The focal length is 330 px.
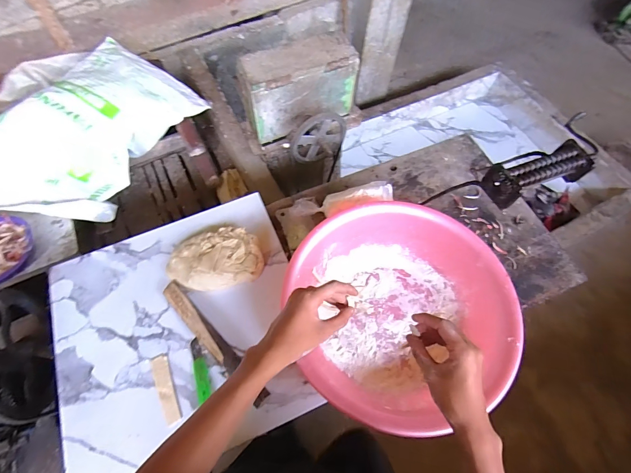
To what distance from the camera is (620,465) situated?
1.333 metres

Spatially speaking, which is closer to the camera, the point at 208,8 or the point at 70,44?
the point at 70,44

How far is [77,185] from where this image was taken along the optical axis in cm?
100.8

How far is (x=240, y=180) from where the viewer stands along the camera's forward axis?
1.262m

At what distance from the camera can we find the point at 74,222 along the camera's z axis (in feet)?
3.331

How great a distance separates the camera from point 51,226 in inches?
39.20

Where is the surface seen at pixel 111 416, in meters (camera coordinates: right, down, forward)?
(-0.364, 0.321, 0.590)

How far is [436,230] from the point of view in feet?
2.284

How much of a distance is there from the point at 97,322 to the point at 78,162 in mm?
578

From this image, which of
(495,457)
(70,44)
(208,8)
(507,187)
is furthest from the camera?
(208,8)

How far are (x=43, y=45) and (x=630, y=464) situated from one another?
280.0 cm

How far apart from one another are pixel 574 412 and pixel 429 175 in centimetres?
138.8

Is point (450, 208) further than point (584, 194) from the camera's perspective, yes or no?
No

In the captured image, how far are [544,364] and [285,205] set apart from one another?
1.565m

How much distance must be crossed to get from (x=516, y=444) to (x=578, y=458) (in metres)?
0.249

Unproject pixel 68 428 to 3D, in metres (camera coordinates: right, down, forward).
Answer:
(-0.435, 0.338, 0.584)

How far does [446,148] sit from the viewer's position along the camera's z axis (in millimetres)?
911

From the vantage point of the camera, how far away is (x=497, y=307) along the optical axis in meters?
0.616

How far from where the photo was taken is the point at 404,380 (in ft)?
2.100

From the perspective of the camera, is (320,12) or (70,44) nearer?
(70,44)

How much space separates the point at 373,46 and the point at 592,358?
185.4cm

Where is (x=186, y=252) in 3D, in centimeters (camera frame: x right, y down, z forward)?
(-27.3, 3.3, 70.2)

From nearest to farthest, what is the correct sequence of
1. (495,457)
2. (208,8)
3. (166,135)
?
1. (495,457)
2. (166,135)
3. (208,8)
